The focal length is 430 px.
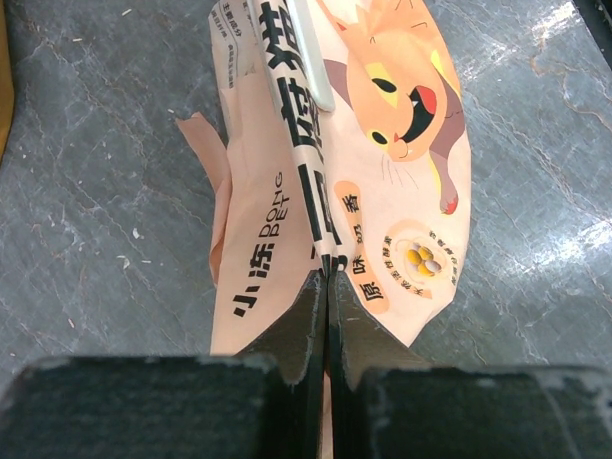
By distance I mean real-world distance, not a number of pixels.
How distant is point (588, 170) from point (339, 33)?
193mm

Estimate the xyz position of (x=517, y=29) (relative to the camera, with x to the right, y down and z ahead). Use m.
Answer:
(0.141, -0.133, 0.276)

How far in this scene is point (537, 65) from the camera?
0.899ft

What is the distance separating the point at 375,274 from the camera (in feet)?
0.54

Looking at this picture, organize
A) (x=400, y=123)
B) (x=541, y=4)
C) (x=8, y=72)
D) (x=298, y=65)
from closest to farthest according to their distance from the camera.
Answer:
(x=298, y=65), (x=400, y=123), (x=541, y=4), (x=8, y=72)

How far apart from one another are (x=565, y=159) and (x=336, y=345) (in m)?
0.26

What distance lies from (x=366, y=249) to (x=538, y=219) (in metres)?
0.17

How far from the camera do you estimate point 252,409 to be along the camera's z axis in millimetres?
33

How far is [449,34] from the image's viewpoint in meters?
0.28

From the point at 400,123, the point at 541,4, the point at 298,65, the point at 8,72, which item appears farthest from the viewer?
the point at 8,72

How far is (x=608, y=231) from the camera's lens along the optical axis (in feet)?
0.88

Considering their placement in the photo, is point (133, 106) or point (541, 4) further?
point (133, 106)

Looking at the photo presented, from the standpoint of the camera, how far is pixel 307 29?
16.8 centimetres

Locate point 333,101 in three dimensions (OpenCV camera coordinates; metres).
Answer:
(0.012, -0.053, 0.178)

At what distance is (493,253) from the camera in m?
0.29

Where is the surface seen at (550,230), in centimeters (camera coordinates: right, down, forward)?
(16.3, 0.1, 27.7)

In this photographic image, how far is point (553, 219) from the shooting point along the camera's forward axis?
27.6 cm

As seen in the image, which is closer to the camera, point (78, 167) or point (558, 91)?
point (558, 91)

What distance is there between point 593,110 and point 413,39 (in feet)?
0.47

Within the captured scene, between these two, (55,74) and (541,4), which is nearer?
(541,4)

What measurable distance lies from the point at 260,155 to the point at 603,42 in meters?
0.24

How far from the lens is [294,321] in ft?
0.32

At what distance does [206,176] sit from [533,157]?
0.761 ft
